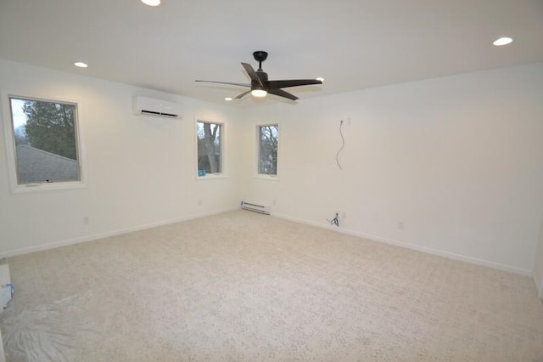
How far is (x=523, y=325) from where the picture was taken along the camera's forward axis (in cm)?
209

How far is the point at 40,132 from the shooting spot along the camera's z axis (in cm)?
350

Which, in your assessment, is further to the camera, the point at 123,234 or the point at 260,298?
the point at 123,234

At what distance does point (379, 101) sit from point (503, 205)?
2.19 m

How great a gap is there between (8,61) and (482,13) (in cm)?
509

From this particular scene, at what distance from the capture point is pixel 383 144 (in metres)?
4.02

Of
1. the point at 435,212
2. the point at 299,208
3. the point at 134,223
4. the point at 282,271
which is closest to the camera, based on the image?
the point at 282,271

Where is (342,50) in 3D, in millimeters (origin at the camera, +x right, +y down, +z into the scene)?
(757, -1391, 2605)

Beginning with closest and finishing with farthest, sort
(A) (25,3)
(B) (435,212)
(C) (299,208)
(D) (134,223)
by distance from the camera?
1. (A) (25,3)
2. (B) (435,212)
3. (D) (134,223)
4. (C) (299,208)

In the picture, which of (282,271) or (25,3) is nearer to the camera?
(25,3)

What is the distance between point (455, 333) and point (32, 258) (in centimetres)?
477

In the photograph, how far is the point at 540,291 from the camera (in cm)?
254

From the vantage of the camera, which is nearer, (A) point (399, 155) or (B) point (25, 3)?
(B) point (25, 3)

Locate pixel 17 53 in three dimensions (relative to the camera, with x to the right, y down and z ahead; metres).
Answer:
(-2.96, -1.49, 2.84)

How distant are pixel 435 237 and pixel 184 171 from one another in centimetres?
459

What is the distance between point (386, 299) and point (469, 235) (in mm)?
1850

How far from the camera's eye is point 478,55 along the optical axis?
2.67 metres

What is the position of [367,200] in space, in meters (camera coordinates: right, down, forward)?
(1.67, 0.33, 4.24)

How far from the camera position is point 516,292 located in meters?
2.61

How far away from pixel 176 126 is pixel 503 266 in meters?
5.60

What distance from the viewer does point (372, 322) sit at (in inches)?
83.1

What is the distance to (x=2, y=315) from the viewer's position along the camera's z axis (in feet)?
6.79

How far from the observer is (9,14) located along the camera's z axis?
201 cm
